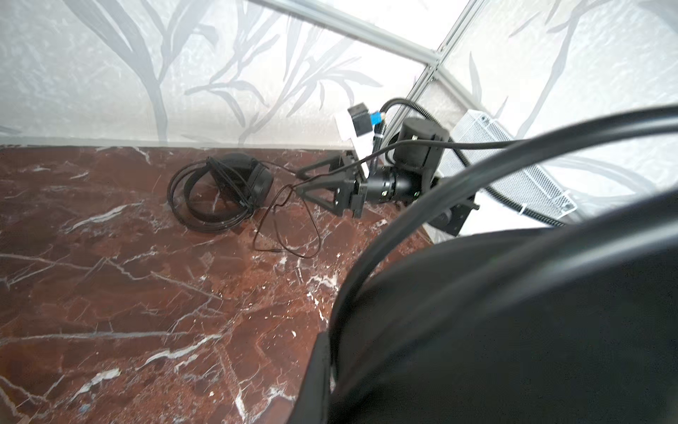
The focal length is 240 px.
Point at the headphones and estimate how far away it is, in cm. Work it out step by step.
Pixel: (243, 178)
Opposite edges: (172, 210), (270, 173)
Size in the image = √((270 − 172)² + (210 − 173)²) = 105 px
Actual size ≈ 23.5 cm
Depth = focal length × actual size ÷ size in the image = 240 × 23.5 ÷ 105 = 53.7 cm
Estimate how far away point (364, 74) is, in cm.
77.5
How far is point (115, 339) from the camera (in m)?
0.392
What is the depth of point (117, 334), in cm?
39.6
